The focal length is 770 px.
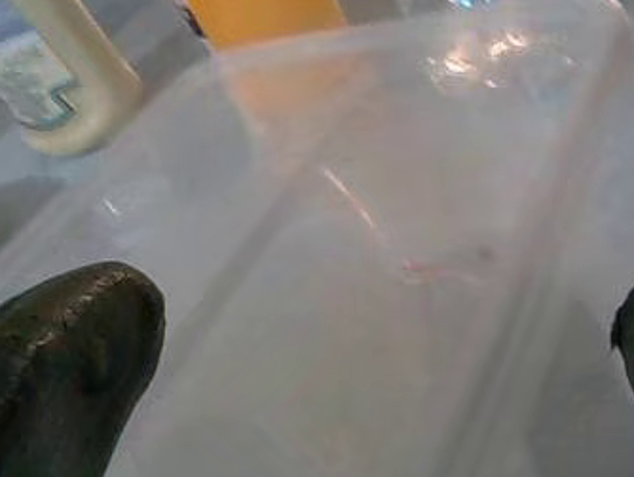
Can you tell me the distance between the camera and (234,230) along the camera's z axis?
8.11 inches

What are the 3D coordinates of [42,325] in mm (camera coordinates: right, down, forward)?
(-28, 9, 77)

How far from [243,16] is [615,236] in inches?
5.64

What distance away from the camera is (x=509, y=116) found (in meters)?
0.189

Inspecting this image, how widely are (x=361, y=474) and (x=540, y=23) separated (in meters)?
0.125

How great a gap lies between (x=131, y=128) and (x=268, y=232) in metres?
0.131

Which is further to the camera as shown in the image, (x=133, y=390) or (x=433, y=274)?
(x=433, y=274)

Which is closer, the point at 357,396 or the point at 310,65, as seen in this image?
the point at 357,396

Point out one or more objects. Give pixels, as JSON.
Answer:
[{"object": "clear plastic container", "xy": [363, 291]}]

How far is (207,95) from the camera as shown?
293 mm

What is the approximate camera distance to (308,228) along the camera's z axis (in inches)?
7.49

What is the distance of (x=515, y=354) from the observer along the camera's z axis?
0.432 ft

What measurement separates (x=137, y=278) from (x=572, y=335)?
0.075 meters

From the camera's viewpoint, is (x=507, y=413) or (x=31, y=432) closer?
(x=31, y=432)

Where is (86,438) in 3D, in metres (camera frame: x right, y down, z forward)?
(-0.025, 0.021, 0.081)

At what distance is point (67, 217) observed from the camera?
10.60 inches

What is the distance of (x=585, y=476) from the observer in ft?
0.362

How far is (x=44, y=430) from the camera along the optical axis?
7.1cm
